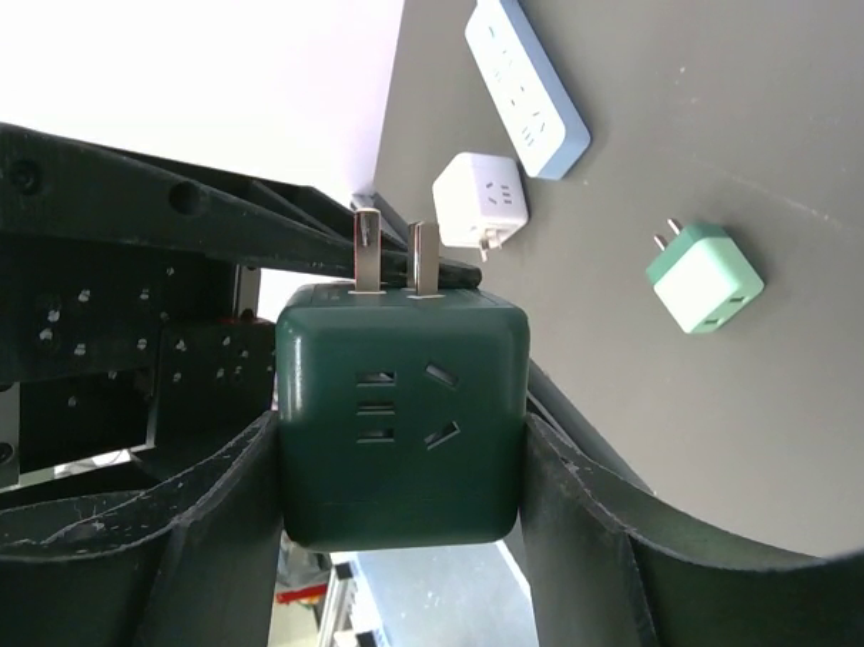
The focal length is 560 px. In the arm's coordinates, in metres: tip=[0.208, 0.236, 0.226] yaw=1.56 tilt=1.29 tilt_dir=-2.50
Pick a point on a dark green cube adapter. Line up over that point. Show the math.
Dark green cube adapter: pixel (404, 381)
Spot straight below the gripper: (849, 394)
Gap right in the picture: about 0.026 m (measured in the arm's xy plane; from this camera angle, the point appears left of the landing spot)
Gap up in the picture: about 0.013 m
Picture right, in the arm's axes = (cos(yaw), sin(yaw)) = (cos(1.56), sin(1.56)) = (0.011, 1.000)
Picture up, in the arm's axes = (-sin(yaw), cos(yaw)) = (-1.000, 0.011)
Move = gap right * picture right + gap up * picture up = 0.026 * (0.011, 1.000) + 0.013 * (-1.000, 0.011) = (-0.013, 0.026) m
New position = tip + move = (0.208, 0.236) + (-0.013, 0.026) = (0.195, 0.262) m
Distance to move = sqrt((-0.013)^2 + 0.026^2) = 0.029 m
Lined up to begin with (within 0.02 m)? 0.029 >= 0.02, so no
